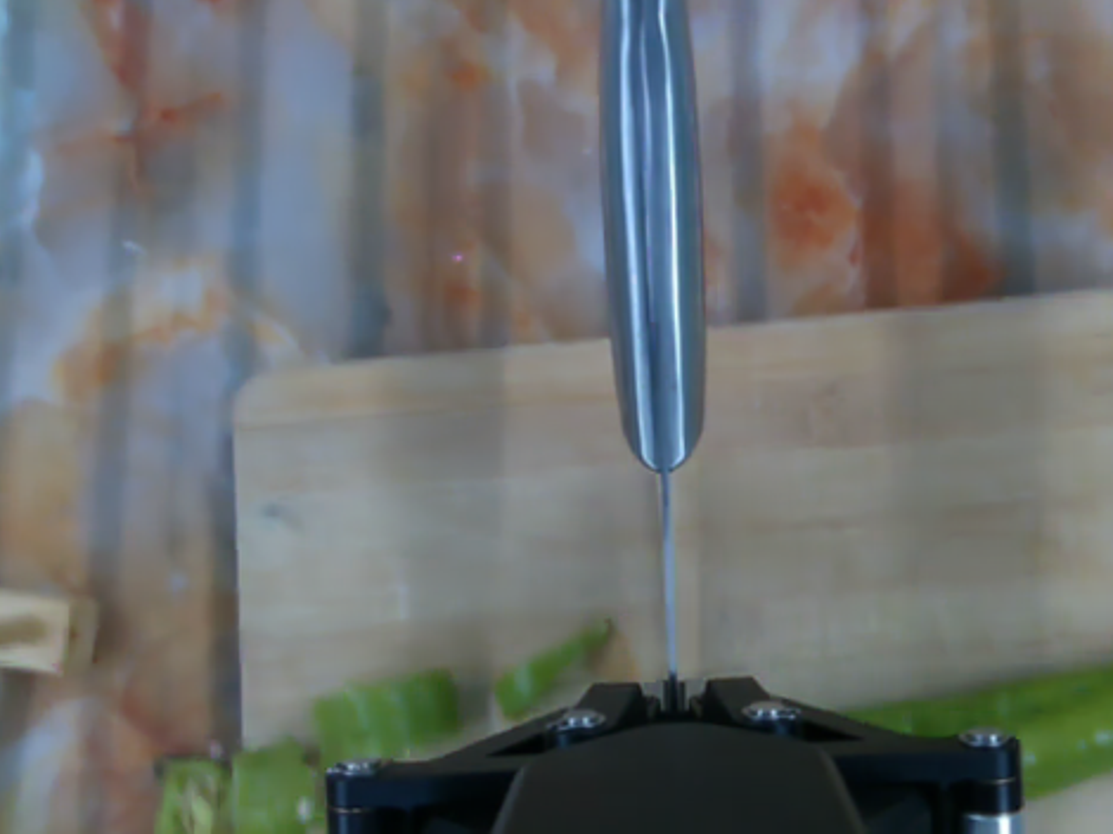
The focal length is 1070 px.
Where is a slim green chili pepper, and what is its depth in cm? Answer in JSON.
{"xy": [529, 681], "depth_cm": 29.9}
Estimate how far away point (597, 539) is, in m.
0.305
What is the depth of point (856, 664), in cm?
29.5
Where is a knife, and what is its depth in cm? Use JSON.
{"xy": [652, 150], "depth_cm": 16.2}
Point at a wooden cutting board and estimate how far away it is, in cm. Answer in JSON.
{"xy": [1009, 489], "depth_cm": 29.7}
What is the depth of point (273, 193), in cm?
34.5
